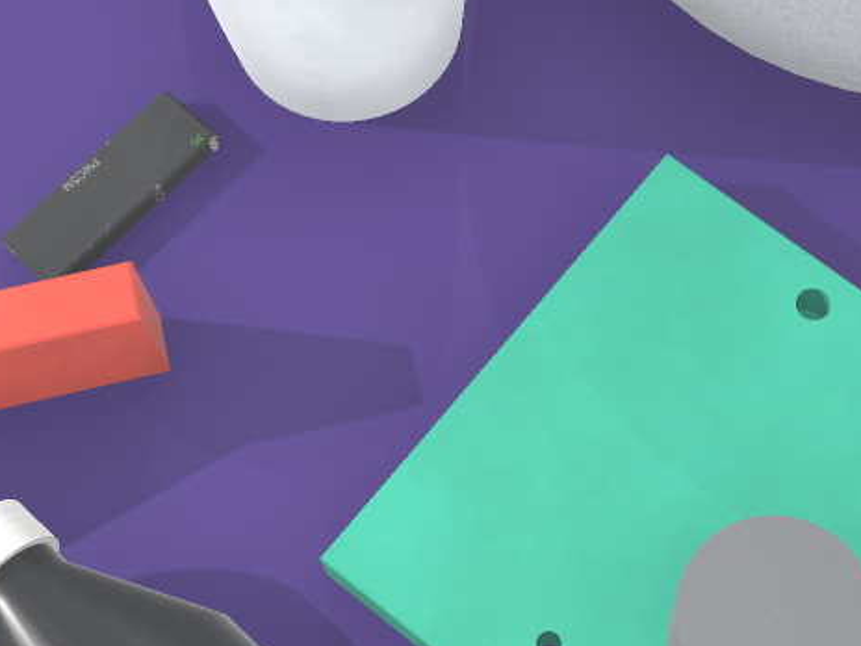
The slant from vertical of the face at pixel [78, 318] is 89°.
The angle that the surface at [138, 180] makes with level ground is 0°.
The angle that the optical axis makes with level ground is 68°.
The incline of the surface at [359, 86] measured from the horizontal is 85°.
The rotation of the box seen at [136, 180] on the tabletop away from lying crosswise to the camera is 46°.
